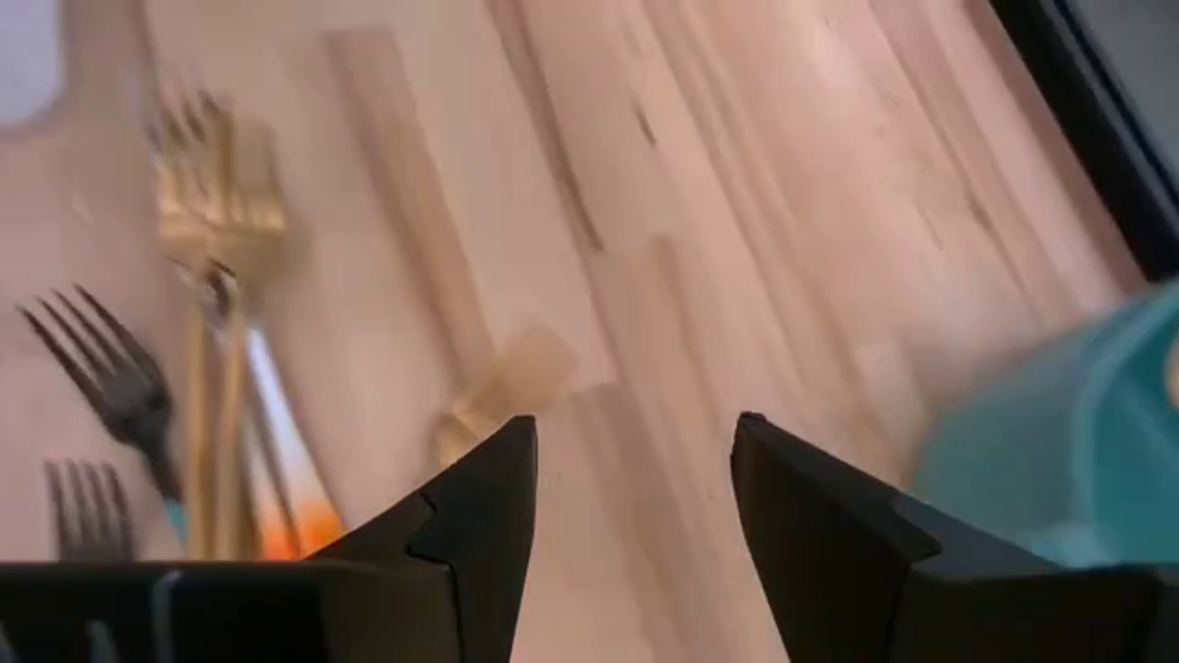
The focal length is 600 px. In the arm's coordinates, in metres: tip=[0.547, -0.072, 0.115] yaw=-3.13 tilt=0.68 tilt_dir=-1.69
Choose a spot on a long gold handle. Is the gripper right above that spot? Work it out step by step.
Long gold handle: pixel (227, 496)
Spot straight below the gripper: (582, 482)
Offset right in the image ~ -0.122 m
Offset up in the image ~ -0.007 m
Image right, in the arm's axes = (cos(yaw), sin(yaw)) = (cos(-3.13), sin(-3.13)) = (-1.000, -0.012)
Image up, in the arm's axes = (-sin(yaw), cos(yaw)) = (0.012, -1.000)
Move = offset right * image right + offset up * image up = -0.122 * (-1.000, -0.012) + (-0.007) * (0.012, -1.000) = (0.122, 0.008) m
Target = tip + move = (0.547, -0.072) + (0.122, 0.008) = (0.669, -0.064) m
Distance to move = sqrt(0.122**2 + 0.008**2) = 0.122 m
Lined up (within 0.02 m)? 0.122 >= 0.02, so no
